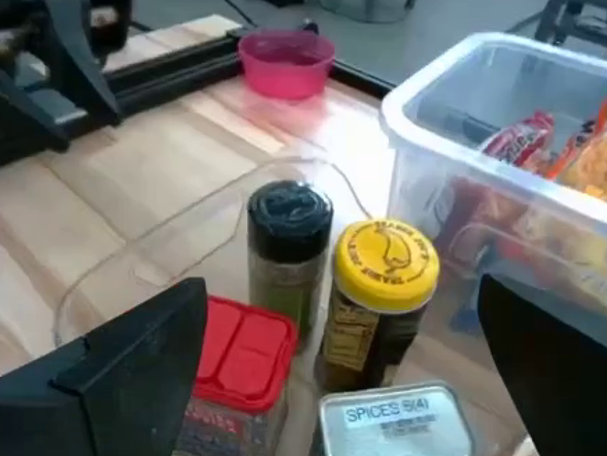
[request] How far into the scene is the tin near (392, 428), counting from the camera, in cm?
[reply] about 18.4 cm
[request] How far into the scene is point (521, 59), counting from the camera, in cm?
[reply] about 33.2 cm
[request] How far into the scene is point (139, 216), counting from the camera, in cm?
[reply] about 38.3 cm
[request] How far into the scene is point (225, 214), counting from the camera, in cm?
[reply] about 39.3 cm
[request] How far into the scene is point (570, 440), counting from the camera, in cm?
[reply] about 8.1 cm
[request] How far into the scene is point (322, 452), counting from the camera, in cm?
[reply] about 18.1 cm
